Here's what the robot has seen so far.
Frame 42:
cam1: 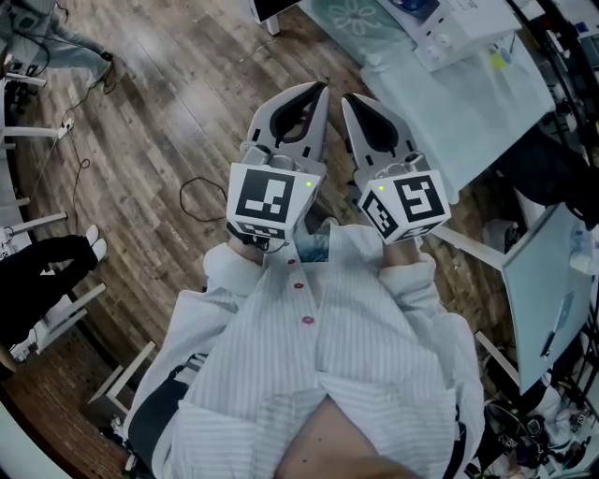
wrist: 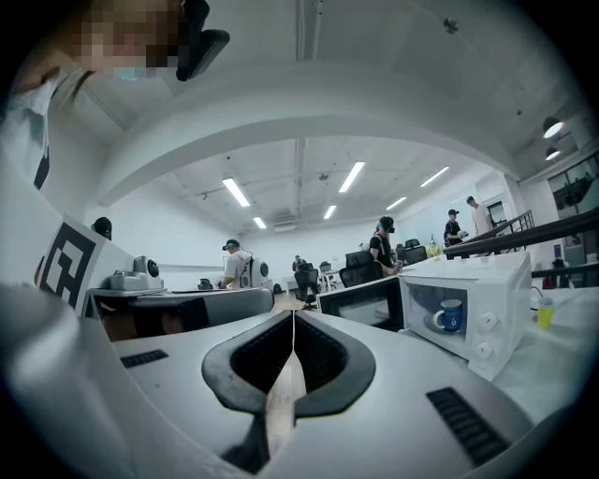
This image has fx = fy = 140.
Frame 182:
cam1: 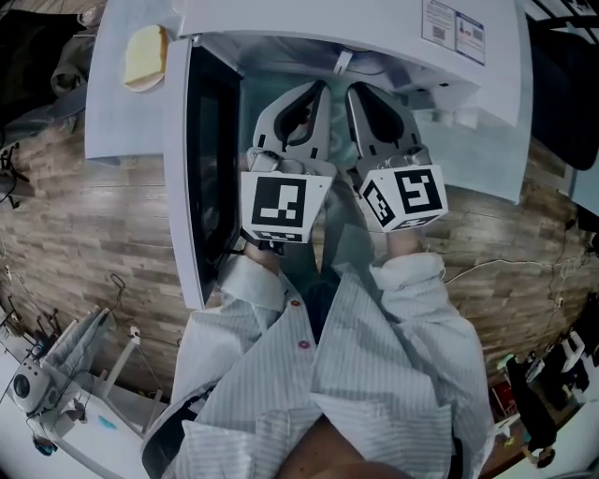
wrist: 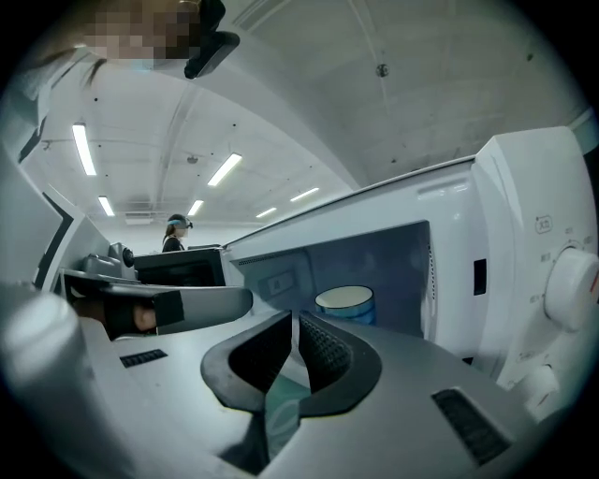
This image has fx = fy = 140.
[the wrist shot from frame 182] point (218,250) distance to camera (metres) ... 0.24
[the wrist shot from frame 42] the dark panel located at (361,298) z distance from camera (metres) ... 0.48
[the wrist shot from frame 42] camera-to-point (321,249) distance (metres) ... 5.39
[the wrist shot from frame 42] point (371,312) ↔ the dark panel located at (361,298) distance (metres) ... 0.09
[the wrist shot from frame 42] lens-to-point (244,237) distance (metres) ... 5.46
